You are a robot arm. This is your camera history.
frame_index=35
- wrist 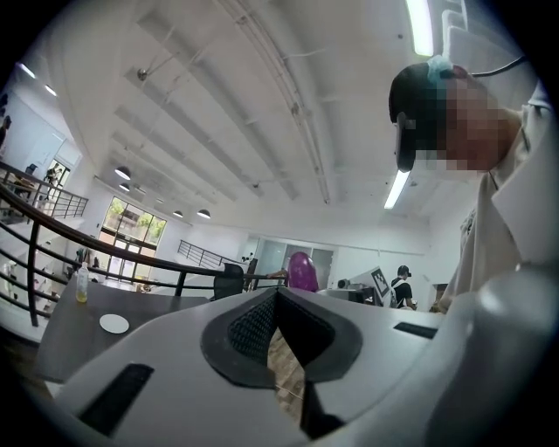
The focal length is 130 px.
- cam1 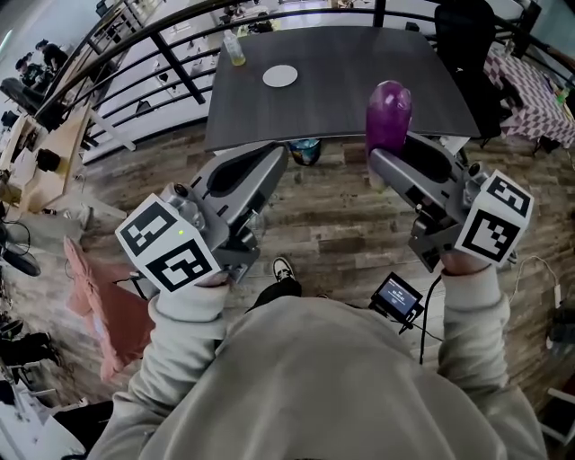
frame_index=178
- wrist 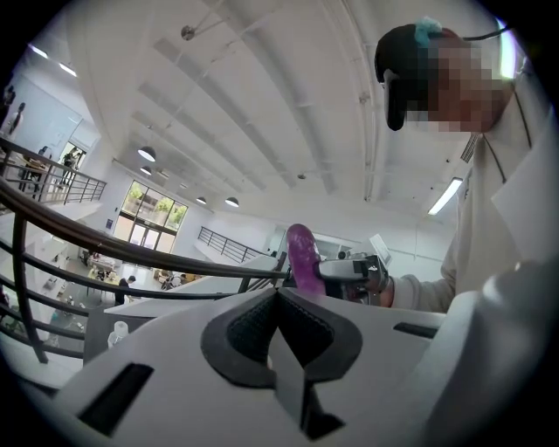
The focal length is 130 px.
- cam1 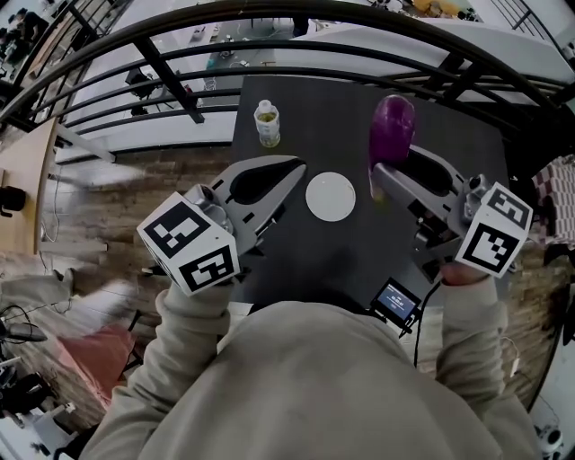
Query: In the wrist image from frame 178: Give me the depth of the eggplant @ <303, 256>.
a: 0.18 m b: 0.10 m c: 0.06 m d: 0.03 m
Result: a
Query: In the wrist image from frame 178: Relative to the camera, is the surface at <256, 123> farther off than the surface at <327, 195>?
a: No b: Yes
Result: a
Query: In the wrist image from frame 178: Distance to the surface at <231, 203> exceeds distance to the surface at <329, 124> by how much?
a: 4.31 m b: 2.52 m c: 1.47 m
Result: b
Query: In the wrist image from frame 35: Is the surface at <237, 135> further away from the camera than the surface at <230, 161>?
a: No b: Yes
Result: a
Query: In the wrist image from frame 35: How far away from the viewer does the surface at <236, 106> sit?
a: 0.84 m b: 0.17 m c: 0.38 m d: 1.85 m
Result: d
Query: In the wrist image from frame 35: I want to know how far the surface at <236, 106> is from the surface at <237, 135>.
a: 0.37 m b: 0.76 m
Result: b
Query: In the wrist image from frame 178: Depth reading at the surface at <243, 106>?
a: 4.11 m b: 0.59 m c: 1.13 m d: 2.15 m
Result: d
